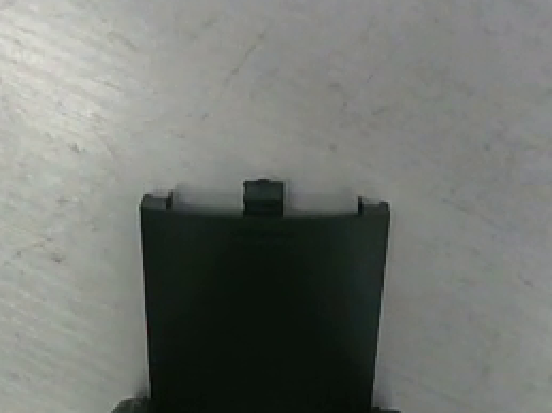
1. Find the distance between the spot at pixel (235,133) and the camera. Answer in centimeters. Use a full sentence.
The z-distance from the camera to the spot at pixel (235,133) is 12.9 cm.
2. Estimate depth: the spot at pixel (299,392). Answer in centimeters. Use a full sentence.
Measured from the camera, the spot at pixel (299,392) is 13.7 cm away.
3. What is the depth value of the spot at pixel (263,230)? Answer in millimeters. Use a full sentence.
The spot at pixel (263,230) lies at roughly 129 mm from the camera.
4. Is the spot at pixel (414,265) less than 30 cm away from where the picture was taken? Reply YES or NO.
YES
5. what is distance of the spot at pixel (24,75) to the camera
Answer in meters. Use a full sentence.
The estimated depth of the spot at pixel (24,75) from the camera is 0.127 m.
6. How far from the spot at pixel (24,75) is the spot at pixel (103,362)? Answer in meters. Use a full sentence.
The spot at pixel (24,75) lies at a distance from the spot at pixel (103,362) of about 0.050 m.
